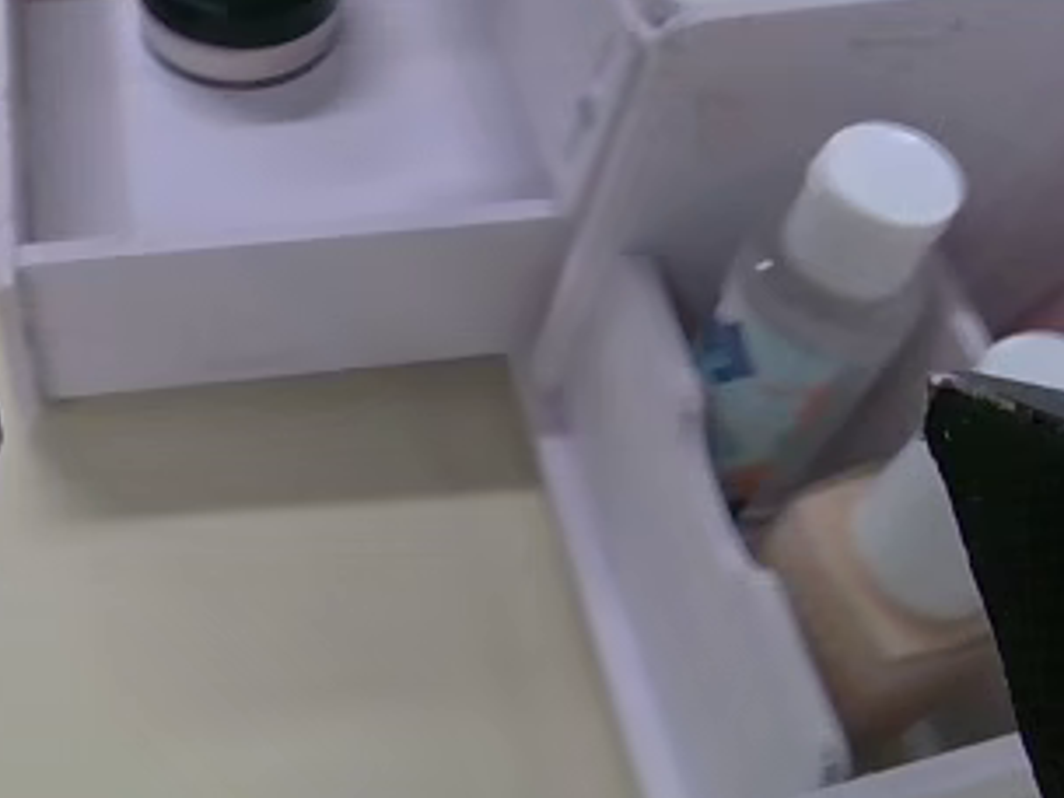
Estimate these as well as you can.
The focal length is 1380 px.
What would you say the width of the white cap @ 880,197 is?
1: 0.010 m
2: 0.005 m
3: 0.022 m
3
